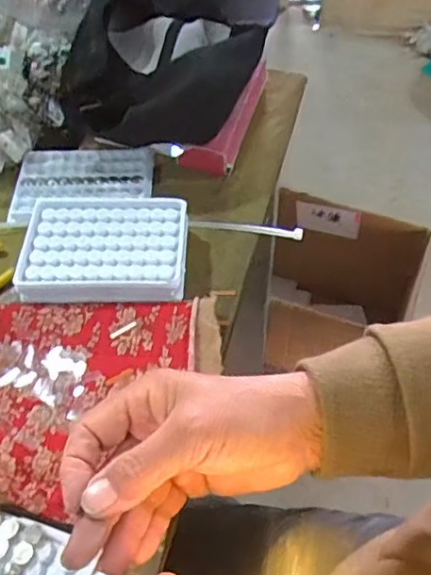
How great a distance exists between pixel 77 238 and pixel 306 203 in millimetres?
673

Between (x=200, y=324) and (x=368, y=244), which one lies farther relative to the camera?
(x=368, y=244)

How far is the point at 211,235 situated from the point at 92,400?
187 millimetres

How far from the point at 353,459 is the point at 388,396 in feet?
0.137

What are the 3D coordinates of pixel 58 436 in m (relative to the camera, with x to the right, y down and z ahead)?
(-0.107, 0.102, 0.383)

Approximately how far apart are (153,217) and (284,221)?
665mm

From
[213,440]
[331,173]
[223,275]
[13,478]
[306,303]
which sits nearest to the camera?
[213,440]

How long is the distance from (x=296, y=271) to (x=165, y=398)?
0.998 metres

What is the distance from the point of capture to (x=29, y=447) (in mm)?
377

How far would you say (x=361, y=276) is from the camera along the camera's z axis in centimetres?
119.6

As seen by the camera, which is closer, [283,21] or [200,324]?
[200,324]

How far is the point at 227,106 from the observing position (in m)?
0.556

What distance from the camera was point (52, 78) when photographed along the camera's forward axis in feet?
1.785

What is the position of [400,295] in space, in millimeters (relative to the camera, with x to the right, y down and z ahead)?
(400, 17, 1195)

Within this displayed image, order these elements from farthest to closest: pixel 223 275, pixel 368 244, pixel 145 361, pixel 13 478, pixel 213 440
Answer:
pixel 368 244
pixel 223 275
pixel 145 361
pixel 13 478
pixel 213 440

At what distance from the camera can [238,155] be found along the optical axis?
55.6 cm

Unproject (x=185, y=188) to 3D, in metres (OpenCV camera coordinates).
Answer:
(-0.029, -0.097, 0.552)

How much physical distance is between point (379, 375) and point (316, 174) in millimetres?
1427

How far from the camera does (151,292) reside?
17.35 inches

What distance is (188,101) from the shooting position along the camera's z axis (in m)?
0.531

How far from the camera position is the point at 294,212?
109.0cm

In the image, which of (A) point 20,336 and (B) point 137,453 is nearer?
(B) point 137,453

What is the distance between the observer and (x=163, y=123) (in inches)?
20.64
